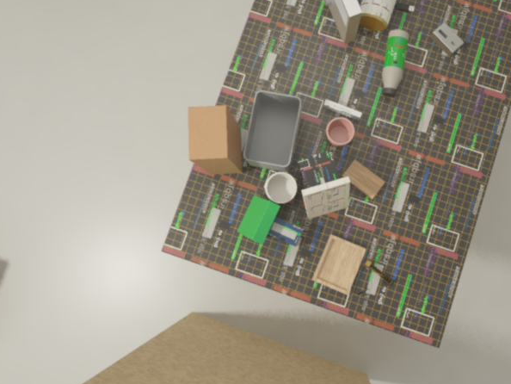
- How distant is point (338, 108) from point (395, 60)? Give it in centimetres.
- roughly 17cm
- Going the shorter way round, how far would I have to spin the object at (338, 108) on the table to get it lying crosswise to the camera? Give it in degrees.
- roughly 22 deg
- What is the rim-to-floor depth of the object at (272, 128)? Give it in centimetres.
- roughly 7cm
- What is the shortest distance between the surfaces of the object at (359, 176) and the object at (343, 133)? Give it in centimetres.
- roughly 4cm
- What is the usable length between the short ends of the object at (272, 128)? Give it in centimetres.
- roughly 15cm
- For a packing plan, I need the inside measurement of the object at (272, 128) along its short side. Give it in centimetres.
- roughly 10cm
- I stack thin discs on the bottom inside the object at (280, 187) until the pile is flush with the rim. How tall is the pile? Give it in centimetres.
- roughly 4cm
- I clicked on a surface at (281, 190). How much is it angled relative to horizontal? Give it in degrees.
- roughly 0 deg
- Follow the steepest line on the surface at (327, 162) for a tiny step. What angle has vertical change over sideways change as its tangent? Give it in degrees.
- roughly 0 deg
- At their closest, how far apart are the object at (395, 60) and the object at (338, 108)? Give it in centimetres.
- roughly 6cm
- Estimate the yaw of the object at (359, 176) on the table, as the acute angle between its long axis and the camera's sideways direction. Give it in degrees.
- roughly 38 deg
